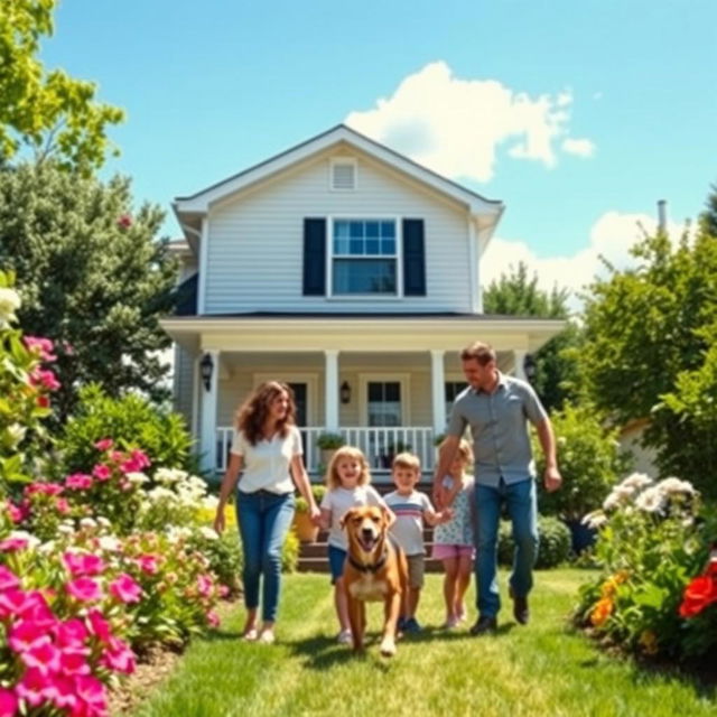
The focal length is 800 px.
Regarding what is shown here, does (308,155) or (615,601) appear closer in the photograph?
(615,601)

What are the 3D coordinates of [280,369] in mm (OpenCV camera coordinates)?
(-1627, 222, 16672)

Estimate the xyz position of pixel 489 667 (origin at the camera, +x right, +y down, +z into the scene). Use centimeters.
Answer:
(67, 159, 411)

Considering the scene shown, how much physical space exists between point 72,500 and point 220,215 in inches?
388

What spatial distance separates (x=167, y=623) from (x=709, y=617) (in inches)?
113

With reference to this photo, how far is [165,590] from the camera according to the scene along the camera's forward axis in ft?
15.0

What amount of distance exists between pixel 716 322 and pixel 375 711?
5894 millimetres

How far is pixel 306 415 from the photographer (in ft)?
54.7

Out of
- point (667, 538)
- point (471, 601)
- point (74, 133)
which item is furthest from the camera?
point (74, 133)

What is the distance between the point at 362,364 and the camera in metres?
16.6

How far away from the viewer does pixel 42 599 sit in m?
2.22

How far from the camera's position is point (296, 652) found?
4711 millimetres

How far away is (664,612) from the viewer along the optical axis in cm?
398

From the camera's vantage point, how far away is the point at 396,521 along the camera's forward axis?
561 centimetres

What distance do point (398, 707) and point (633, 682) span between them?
44.5 inches

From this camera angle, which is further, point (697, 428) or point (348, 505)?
point (697, 428)

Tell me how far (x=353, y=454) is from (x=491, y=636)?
4.70 ft

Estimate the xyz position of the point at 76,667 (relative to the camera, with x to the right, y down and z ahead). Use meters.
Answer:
(-0.75, 0.82, 2.12)

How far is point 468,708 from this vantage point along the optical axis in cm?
339

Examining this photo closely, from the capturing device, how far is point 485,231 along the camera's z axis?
56.5ft

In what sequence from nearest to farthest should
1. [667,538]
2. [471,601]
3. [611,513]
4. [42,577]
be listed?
1. [42,577]
2. [667,538]
3. [611,513]
4. [471,601]

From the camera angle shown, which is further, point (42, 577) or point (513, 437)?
point (513, 437)

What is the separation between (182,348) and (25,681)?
50.4 feet
